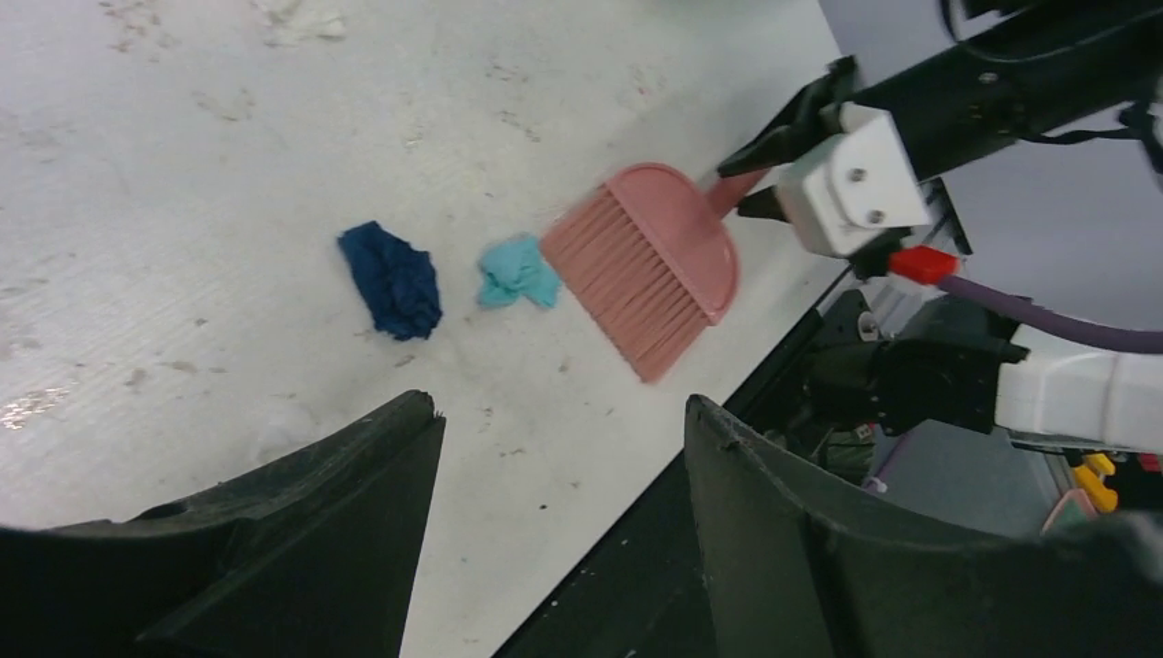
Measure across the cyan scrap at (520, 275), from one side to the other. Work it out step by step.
True size ≈ 3.8 cm
Edges: (520, 235), (520, 298)
Size in the image = 298 - 235 = 63 px
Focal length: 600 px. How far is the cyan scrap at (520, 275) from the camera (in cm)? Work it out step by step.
Distance = focal length · true size / size in the image = 600 · 3.8 / 63 = 36.2 cm
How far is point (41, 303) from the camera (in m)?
0.233
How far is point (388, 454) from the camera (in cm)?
11.0
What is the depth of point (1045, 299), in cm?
61.0
